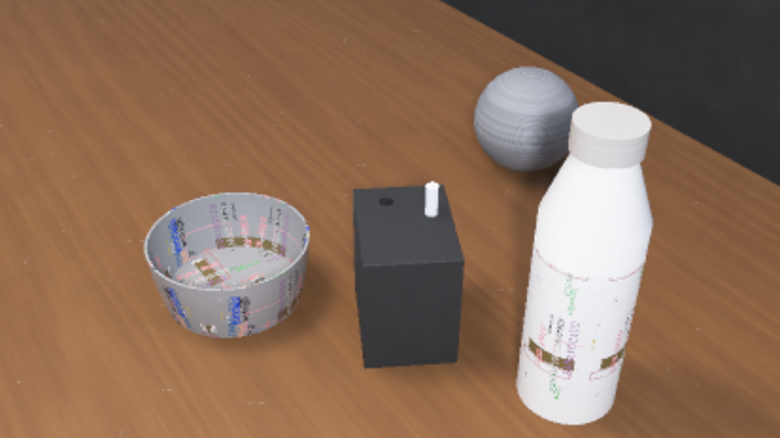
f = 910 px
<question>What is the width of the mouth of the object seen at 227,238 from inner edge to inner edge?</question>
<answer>0.084m</answer>
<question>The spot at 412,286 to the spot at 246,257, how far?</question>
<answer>0.133m</answer>
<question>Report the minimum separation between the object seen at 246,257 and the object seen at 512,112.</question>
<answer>0.142m</answer>
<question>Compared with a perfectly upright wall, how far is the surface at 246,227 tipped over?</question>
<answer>11 degrees</answer>
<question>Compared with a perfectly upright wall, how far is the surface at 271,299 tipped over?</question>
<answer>9 degrees</answer>
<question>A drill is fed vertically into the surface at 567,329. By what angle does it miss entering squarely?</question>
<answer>90 degrees</answer>
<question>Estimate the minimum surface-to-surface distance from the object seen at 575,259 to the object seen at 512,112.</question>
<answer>0.147m</answer>
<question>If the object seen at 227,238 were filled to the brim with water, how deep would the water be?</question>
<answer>0.033m</answer>
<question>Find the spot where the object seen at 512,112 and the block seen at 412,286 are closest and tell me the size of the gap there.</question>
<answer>0.104m</answer>
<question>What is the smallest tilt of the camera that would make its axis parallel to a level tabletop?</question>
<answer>36 degrees</answer>
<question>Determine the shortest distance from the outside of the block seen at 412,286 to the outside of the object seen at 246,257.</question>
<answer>0.023m</answer>
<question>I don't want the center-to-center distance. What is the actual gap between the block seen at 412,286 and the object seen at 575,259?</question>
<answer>0.031m</answer>
